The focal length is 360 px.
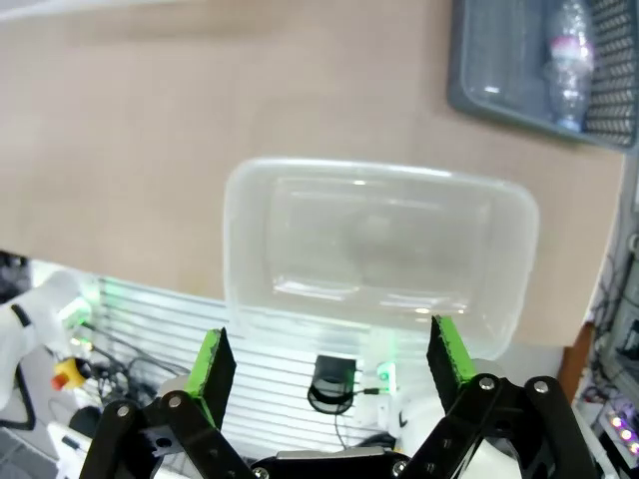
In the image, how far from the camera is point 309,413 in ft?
2.326

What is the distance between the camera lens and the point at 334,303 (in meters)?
0.487

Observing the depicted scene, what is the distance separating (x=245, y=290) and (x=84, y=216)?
0.989ft

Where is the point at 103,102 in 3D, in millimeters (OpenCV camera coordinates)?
(-330, -221, 453)

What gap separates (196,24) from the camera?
41.0 cm

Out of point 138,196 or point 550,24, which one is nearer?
point 550,24

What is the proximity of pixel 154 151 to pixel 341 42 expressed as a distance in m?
0.293

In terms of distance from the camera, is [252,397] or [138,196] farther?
[252,397]

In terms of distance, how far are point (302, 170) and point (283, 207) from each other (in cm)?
5.4

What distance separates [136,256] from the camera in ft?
1.675

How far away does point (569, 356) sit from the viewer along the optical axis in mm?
1338

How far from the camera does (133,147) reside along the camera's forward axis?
0.465 m

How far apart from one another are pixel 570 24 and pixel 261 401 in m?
0.855

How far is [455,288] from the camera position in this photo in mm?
461

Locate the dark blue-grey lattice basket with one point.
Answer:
[498, 100]

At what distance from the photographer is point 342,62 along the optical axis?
0.406 metres

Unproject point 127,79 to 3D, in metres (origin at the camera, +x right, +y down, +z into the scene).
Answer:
(-0.282, -0.247, 0.440)

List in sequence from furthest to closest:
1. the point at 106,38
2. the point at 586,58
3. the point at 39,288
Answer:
1. the point at 39,288
2. the point at 106,38
3. the point at 586,58
